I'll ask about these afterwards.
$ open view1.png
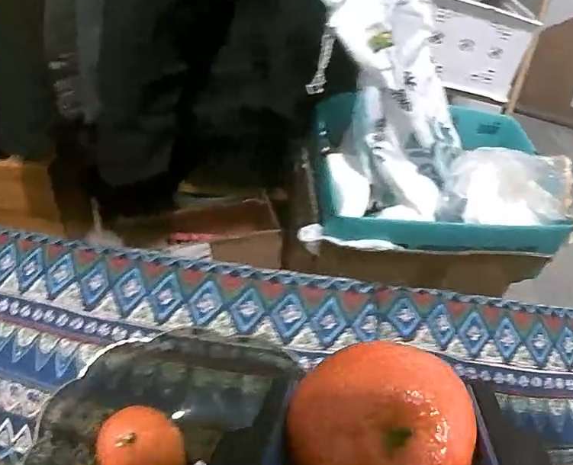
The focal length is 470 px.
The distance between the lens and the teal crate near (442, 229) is 532 mm.
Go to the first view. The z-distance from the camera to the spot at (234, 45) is 582 mm.
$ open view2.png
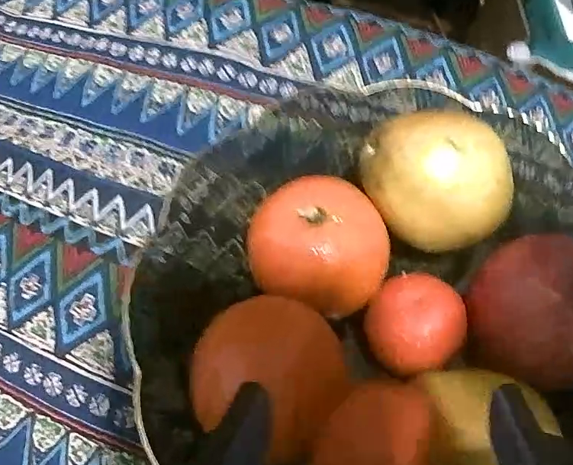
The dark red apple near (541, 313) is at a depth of 158 mm.
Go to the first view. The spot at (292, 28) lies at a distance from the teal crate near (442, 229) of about 307 mm.
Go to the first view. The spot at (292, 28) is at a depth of 538 mm.
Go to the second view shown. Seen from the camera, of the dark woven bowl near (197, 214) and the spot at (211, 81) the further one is the spot at (211, 81).
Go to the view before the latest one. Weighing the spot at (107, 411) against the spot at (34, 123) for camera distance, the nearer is the spot at (107, 411).
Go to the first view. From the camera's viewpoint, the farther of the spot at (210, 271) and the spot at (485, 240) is the spot at (485, 240).
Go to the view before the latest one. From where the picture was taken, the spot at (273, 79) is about 585 mm away.
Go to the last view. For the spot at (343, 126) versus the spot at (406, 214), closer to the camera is the spot at (406, 214).
